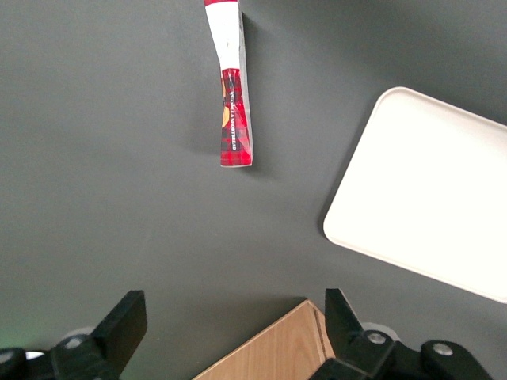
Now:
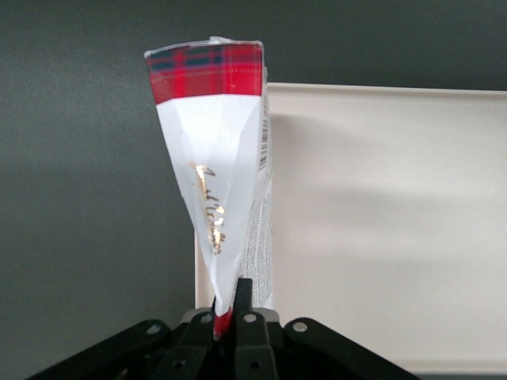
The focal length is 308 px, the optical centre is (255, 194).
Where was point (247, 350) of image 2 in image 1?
on the gripper
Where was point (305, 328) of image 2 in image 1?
on the gripper
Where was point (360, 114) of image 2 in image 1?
[463, 129]
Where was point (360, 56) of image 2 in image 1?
[476, 97]
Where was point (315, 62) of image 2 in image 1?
[451, 92]
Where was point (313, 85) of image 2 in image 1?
[445, 105]
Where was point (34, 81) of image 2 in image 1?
[297, 52]
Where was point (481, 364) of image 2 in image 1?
[468, 287]
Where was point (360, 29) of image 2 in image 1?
[483, 83]
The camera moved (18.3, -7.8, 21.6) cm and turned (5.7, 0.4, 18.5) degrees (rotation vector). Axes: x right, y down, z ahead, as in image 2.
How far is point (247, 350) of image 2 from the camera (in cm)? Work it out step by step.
Match in image 1: it moves with the camera, so can't triangulate
Depth by eye ≈ 9.1 cm
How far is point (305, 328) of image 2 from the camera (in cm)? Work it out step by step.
Match in image 1: it moves with the camera, so can't triangulate
Depth by eye ≈ 10.8 cm
